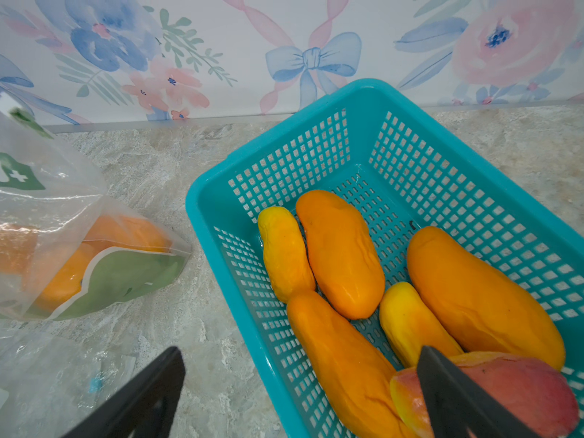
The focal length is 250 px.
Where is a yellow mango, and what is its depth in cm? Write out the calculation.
Position in the image: (413, 329)
Opposite edges: (392, 347), (433, 314)
Size in the image = sqrt((433 - 392)^2 + (347 - 314)^2) = 53 px
Physical size ≈ 5.1 cm
Depth = focal length * physical size / size in the image = 250 * 5.1 / 53 = 24.1 cm
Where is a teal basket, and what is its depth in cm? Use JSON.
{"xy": [362, 146], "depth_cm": 35.5}
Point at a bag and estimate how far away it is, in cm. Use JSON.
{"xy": [68, 254], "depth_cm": 19.3}
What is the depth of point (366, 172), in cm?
37.4
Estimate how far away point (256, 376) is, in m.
0.276
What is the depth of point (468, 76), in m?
0.388
